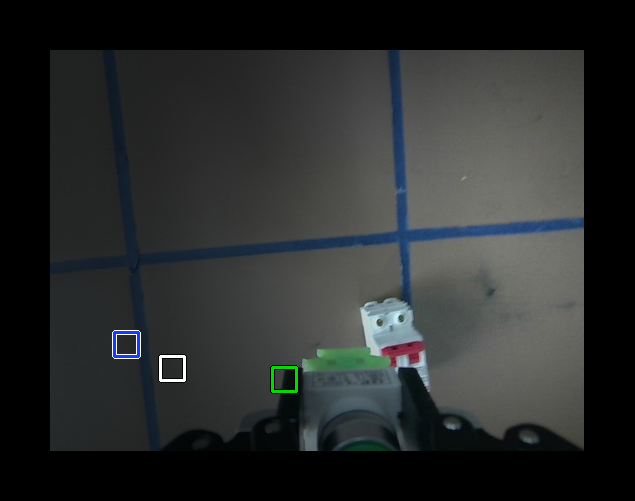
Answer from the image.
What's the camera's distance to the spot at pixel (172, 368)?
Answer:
About 34.4 centimeters
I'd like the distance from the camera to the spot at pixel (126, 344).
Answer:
About 34.0 centimeters
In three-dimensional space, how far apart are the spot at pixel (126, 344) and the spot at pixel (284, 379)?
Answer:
About 25.4 centimeters
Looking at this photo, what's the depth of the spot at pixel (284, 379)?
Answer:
About 14.5 centimeters
